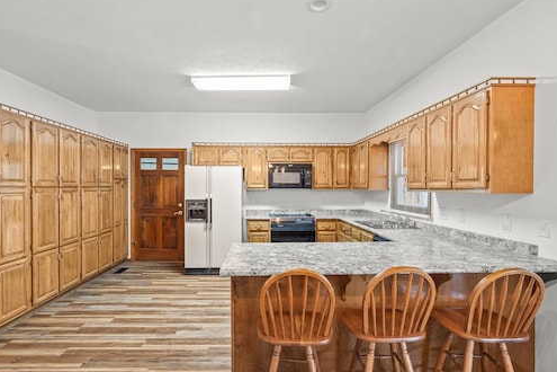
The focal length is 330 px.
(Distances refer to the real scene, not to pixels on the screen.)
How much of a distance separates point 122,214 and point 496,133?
214 inches

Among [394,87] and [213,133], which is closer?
[394,87]

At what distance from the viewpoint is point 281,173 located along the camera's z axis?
5757mm

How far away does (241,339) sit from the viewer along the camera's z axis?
7.09 ft

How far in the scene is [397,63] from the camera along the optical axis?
372 cm

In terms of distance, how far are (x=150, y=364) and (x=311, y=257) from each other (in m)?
1.55

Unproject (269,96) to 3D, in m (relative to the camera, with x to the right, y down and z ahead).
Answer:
(-0.14, -1.32, 4.91)

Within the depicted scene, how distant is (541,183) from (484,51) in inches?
50.7

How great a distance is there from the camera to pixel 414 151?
3.36 meters

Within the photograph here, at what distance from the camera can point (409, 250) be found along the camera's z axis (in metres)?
2.58

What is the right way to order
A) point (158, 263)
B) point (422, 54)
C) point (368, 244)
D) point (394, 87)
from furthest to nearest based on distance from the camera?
point (158, 263) > point (394, 87) > point (422, 54) > point (368, 244)

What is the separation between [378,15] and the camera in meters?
2.67

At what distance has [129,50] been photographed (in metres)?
3.25

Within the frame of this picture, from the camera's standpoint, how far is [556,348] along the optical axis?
7.08 feet

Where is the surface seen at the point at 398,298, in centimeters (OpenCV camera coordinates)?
(82, 76, 224)

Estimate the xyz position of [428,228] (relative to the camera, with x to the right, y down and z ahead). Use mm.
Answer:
(1686, 483, 3762)

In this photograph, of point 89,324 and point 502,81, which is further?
point 89,324

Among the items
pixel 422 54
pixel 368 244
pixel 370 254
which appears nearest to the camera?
pixel 370 254

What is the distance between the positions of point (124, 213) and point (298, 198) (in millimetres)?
3166

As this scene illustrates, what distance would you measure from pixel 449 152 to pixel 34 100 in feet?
16.7

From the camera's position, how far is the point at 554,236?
223cm

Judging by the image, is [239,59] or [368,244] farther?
[239,59]

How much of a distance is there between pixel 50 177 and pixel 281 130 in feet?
12.2
